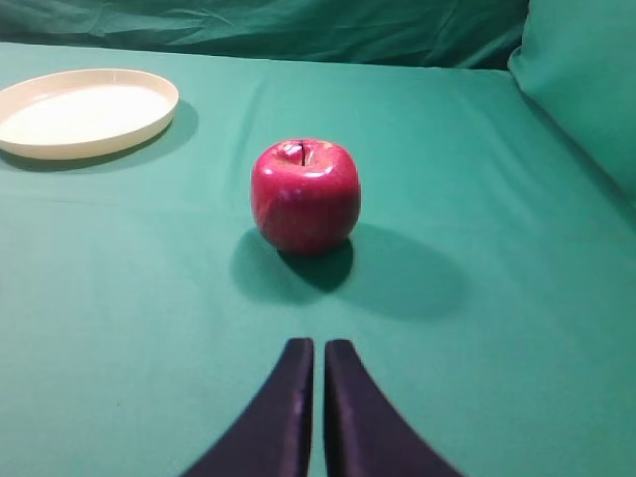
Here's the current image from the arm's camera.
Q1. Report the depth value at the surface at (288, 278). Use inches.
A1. 13.9 inches.

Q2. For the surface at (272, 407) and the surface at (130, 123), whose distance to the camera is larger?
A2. The surface at (130, 123).

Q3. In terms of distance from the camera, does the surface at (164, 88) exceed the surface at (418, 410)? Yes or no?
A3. Yes.

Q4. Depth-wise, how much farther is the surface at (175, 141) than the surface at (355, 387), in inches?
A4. 16.1 inches.

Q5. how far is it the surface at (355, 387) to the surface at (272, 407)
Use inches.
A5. 0.5 inches.

